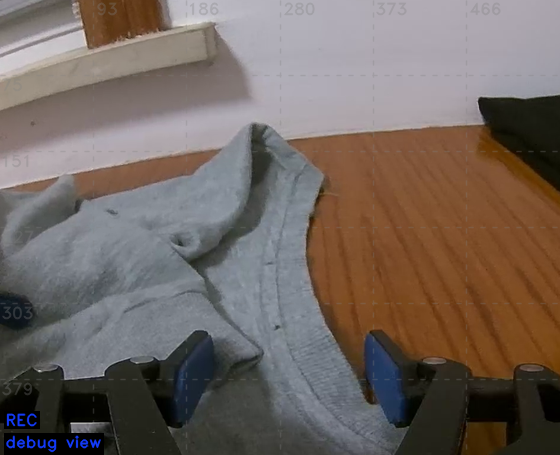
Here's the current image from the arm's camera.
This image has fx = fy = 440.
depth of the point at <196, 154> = 0.402 meters
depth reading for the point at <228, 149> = 0.307 meters
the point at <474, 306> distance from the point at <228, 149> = 0.196 meters
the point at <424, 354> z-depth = 0.169 meters
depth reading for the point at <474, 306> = 0.188 meters
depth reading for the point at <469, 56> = 0.355 meters
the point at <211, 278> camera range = 0.231 meters
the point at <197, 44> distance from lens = 0.325 meters
